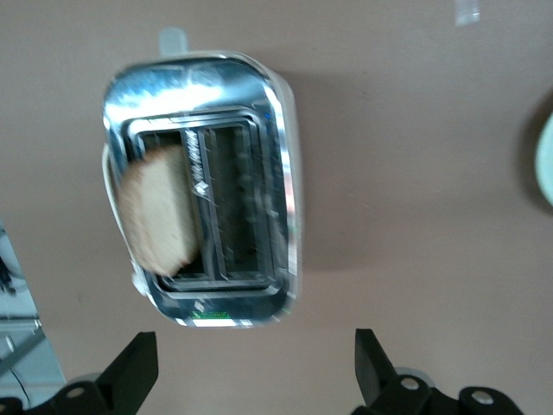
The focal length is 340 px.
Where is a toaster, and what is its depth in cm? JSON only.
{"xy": [259, 103], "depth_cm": 25.9}
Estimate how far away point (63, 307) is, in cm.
57.2
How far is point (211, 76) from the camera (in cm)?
25.3
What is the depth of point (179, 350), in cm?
58.5
